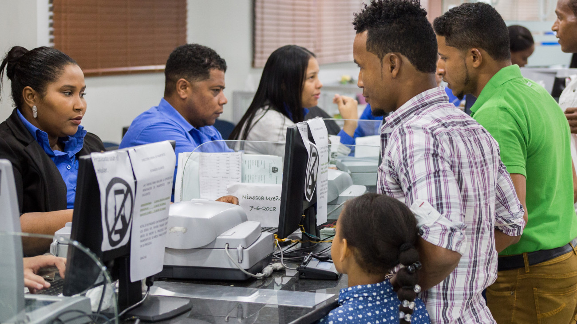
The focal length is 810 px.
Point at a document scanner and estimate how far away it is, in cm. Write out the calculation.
Location: (211, 241)
Edges: (167, 238), (273, 247)
Size in pixels = √((273 − 167)² + (247 − 238)²) = 106 px
Real size ≈ 24.6 cm
Depth = focal length × real size ÷ size in pixels = 810 × 24.6 ÷ 106 = 188.0 cm
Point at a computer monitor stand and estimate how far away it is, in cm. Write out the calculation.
Location: (150, 304)
Edges: (119, 284), (176, 315)
Size in pixels = √((176 − 119)² + (315 − 284)²) = 65 px
Real size ≈ 13.5 cm
Depth = focal length × real size ÷ size in pixels = 810 × 13.5 ÷ 65 = 168.2 cm
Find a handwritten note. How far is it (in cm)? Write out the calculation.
Location: (259, 201)
Edges: (231, 184), (278, 216)
Size in pixels = √((278 − 231)² + (216 − 184)²) = 57 px
Real size ≈ 15.6 cm
Depth = focal length × real size ÷ size in pixels = 810 × 15.6 ÷ 57 = 221.7 cm
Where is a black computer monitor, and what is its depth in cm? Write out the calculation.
Location: (94, 243)
Edges: (78, 159), (140, 318)
Size in pixels = √((140 − 78)² + (318 − 159)²) = 171 px
Real size ≈ 33.1 cm
Depth = focal length × real size ÷ size in pixels = 810 × 33.1 ÷ 171 = 156.8 cm
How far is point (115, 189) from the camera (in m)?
1.576
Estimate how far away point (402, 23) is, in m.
1.728
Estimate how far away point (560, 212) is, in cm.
206.0
